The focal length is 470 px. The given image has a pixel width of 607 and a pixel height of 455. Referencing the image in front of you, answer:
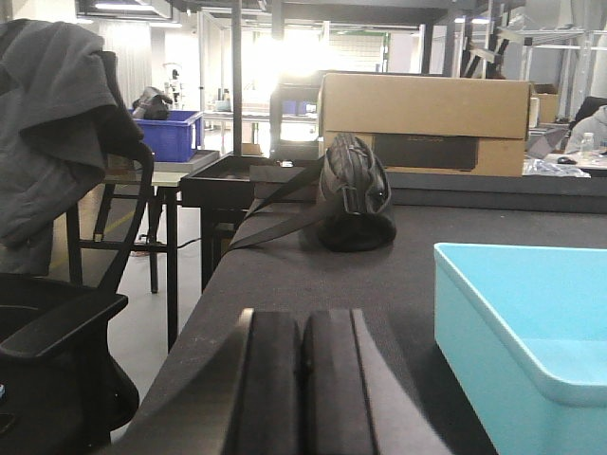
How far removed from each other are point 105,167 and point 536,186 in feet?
3.08

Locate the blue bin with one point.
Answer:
[526,333]

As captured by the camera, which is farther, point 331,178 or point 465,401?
point 331,178

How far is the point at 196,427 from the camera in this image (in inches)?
2.76

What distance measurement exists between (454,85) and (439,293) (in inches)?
29.24

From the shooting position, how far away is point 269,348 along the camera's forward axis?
0.304ft

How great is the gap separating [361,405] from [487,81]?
3.682ft

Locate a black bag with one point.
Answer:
(353, 194)

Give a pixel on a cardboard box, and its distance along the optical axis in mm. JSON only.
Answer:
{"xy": [424, 122], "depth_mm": 1045}

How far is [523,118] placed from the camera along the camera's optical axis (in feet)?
3.35

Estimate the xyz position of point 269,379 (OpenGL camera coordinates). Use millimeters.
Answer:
(-4, -31, -84)

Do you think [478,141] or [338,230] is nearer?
[338,230]

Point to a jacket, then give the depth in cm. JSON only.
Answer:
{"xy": [52, 189], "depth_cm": 105.4}

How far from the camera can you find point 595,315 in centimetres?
45.3

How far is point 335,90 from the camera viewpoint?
1052mm

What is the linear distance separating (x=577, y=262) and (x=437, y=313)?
14.2cm

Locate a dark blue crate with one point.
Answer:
(172, 136)

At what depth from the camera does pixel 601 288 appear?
1.467ft

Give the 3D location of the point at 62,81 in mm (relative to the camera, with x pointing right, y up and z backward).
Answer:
(-486, 268, -1012)

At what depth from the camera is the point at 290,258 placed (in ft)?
2.42

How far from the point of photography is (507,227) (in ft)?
3.03

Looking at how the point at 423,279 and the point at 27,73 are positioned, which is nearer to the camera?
the point at 423,279
